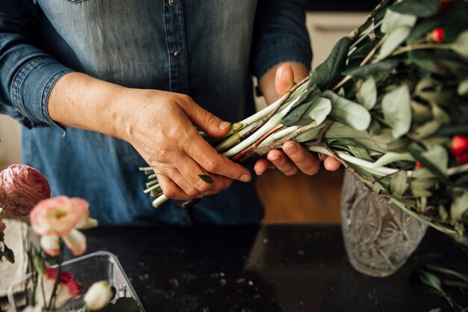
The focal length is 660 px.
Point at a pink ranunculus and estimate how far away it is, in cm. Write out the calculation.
Pixel: (61, 224)
Endpoints: (31, 216), (95, 225)
Span in the image = sqrt((95 - 31)**2 + (225 - 216)**2) = 65 px
Physical span ~ 6.2 cm
Depth = focal length * physical span / span in the image = 660 * 6.2 / 65 = 63.0 cm
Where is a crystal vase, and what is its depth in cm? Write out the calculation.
Pixel: (376, 230)
Endpoints: (345, 175), (399, 267)
Span in the image = sqrt((399 - 345)**2 + (267 - 175)**2) = 107 px
Physical span ~ 16.6 cm
Depth = focal length * physical span / span in the image = 660 * 16.6 / 107 = 102.4 cm
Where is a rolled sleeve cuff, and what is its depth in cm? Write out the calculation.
Pixel: (36, 90)
Endpoints: (28, 127), (44, 56)
Span in the image = sqrt((44 - 28)**2 + (127 - 56)**2) = 73 px
Physical span ~ 10.9 cm
Depth = focal length * physical span / span in the image = 660 * 10.9 / 73 = 98.5 cm
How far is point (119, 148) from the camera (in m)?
1.14
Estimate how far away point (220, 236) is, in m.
1.12
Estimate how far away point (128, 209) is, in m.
1.22
